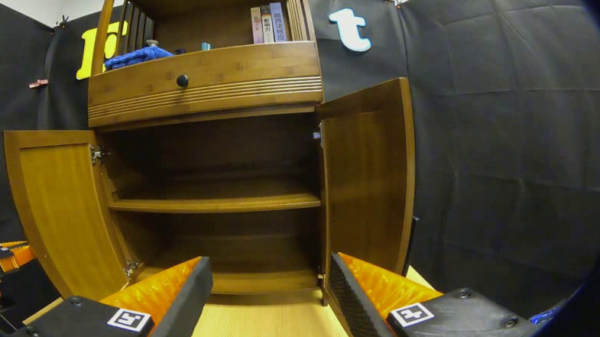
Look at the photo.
[request] For my depth test, please say which of pixel (x=237, y=276) and pixel (x=445, y=153) is the farther object.
[reply] The more distant is pixel (x=445, y=153).
[request] Depth reading at pixel (x=236, y=43) (cm)?
[reply] Estimated at 75.8 cm.
[request] What is the depth separation between pixel (x=318, y=198) and pixel (x=190, y=191), the farther of the two (cm)?
[reply] by 9.4 cm
[request] Between pixel (x=264, y=179) and pixel (x=236, y=43), how far is it (cm)?
[reply] Straight line: 56.8 cm.
[request] Estimate the distance between the camera and pixel (x=264, y=179). In cm, please.
[reply] 76.0 cm or so.
[request] Please report the distance between the lens and pixel (x=289, y=28). In cm, please.
[reply] Approximately 66.4 cm.
